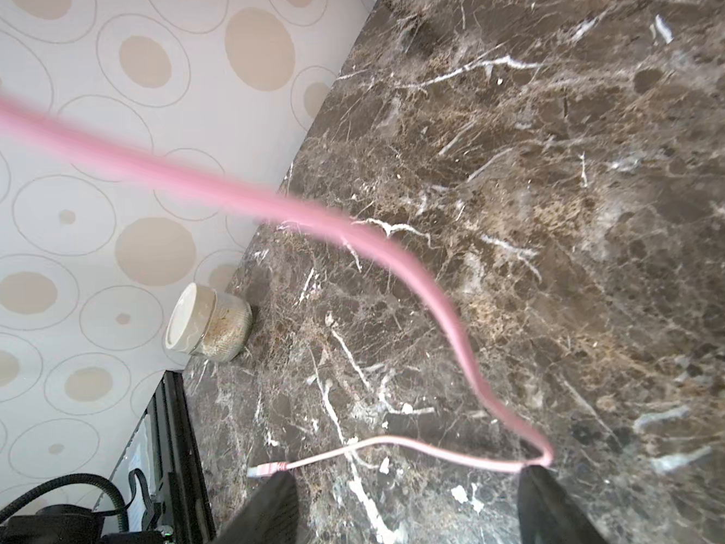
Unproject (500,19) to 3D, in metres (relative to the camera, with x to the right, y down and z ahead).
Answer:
(0.132, -0.225, 0.338)

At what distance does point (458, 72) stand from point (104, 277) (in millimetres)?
569

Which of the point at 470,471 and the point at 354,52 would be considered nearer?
the point at 470,471

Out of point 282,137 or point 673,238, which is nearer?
point 673,238

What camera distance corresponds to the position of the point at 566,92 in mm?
249

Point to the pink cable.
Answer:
[441, 317]

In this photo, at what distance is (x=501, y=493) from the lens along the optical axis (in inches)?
7.46

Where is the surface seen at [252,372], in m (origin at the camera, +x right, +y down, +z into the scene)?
(-0.127, 0.111, 0.453)

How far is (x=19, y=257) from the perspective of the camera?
552 millimetres

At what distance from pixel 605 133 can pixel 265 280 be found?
0.423m

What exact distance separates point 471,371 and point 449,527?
0.273 feet

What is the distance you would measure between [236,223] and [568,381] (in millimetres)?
594

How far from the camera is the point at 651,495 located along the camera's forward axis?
0.142m

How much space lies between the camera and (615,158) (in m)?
0.205

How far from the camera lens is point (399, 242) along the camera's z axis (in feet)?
1.085

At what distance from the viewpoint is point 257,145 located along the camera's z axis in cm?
64.2

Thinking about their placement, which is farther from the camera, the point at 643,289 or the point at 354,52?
the point at 354,52

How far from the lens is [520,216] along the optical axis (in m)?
0.243
